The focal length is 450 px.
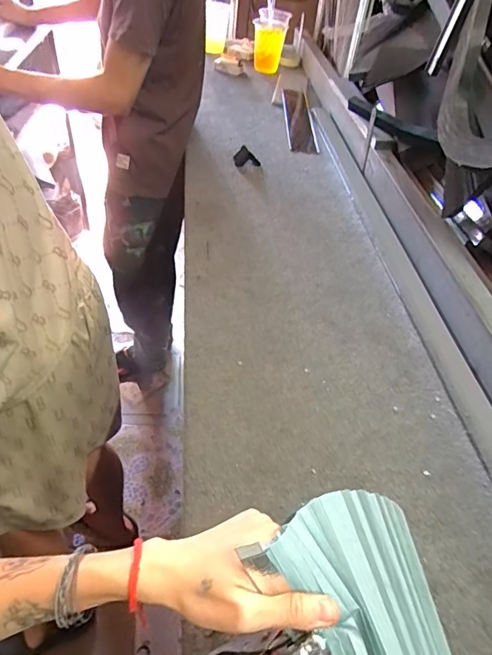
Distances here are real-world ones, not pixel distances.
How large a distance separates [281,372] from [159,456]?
966 mm

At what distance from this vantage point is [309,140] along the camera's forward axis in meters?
1.138

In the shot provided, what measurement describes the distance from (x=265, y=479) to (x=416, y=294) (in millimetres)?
440

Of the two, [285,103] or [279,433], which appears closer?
[279,433]

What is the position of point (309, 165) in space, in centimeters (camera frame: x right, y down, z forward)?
(14.9, -37.8, 106.0)

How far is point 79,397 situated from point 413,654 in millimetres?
599

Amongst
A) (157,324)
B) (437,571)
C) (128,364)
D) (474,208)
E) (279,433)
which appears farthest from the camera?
(128,364)

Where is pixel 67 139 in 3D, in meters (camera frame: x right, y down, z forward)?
(-0.688, -0.726, 1.754)

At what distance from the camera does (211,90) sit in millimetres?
1339

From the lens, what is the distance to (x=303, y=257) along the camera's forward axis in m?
0.806

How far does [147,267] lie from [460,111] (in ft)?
2.893

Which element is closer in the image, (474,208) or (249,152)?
(474,208)

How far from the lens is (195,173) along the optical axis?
3.261ft

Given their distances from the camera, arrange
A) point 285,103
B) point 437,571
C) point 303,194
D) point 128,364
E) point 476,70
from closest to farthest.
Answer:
point 437,571 → point 476,70 → point 303,194 → point 285,103 → point 128,364

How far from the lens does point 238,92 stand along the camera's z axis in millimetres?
1365

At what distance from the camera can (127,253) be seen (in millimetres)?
1230

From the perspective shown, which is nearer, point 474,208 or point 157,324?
point 474,208

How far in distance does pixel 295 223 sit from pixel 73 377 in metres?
0.487

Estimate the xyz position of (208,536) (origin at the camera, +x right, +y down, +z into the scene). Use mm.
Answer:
(-26, 143, 311)

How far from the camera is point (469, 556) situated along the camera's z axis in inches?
18.59

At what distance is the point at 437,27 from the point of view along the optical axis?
0.798 metres

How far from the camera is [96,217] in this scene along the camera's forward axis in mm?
2328

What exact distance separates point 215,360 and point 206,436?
120 mm
